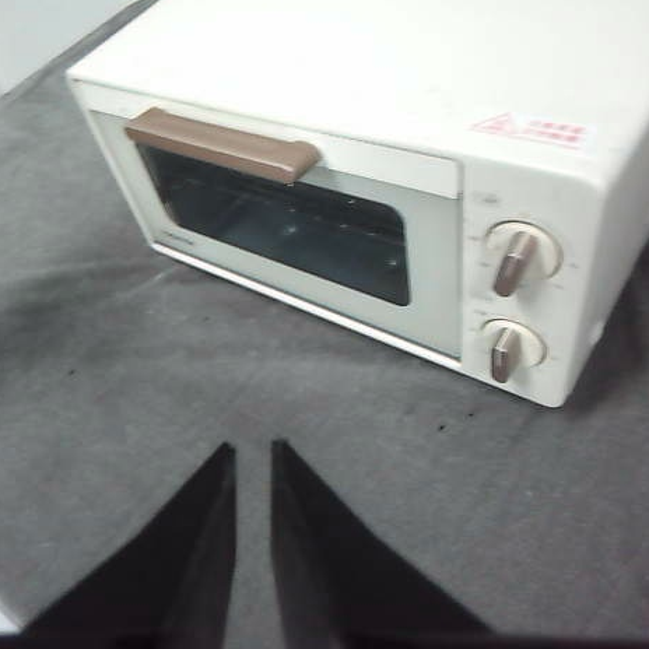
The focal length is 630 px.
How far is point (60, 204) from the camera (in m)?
0.70
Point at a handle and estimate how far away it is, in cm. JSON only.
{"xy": [277, 160], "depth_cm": 34.7}
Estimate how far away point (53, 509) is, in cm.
45.3
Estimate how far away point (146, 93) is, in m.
0.41
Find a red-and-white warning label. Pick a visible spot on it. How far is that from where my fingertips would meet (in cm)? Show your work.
Where the fingertips would meet: at (255, 462), depth ~ 12.3 cm
Red-and-white warning label: at (514, 125), depth ~ 29.8 cm
Ahead = object depth - fingertip depth = 29.8 - 12.3 = 17.5 cm
Right of the fingertips ~ 12.3 cm
Down from the fingertips ~ -11.7 cm
Straight-line distance = sqrt(ahead**2 + right**2 + down**2) = sqrt(17.5**2 + 12.3**2 + (-11.7)**2) = 24.4 cm
